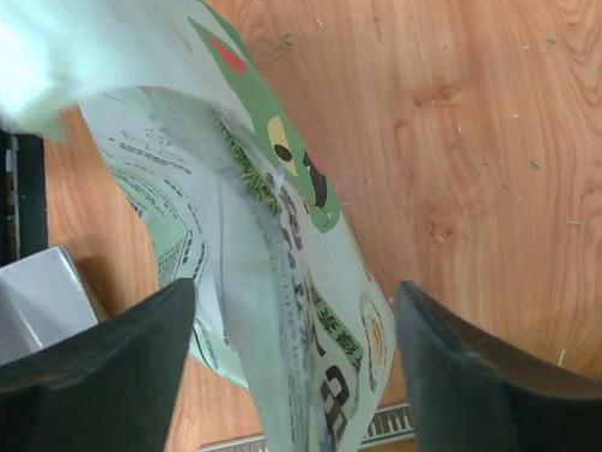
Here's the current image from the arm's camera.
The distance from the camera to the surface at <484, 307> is 29.2cm.
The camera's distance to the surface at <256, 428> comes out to 30.4cm.
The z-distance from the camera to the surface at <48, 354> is 8.7cm.
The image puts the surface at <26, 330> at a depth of 31.4cm.
